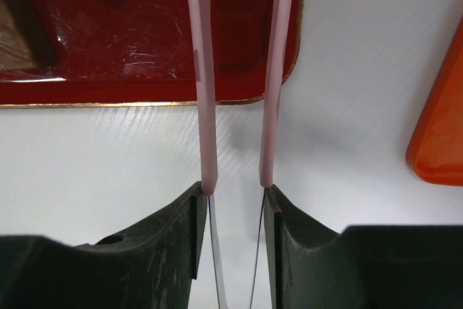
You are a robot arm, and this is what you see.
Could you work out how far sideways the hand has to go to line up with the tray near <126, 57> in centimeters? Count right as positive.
-5.9
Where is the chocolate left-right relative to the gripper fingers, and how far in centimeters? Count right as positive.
-10.4
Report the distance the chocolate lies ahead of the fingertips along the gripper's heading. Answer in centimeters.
4.6
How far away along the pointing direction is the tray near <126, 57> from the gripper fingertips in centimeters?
5.3
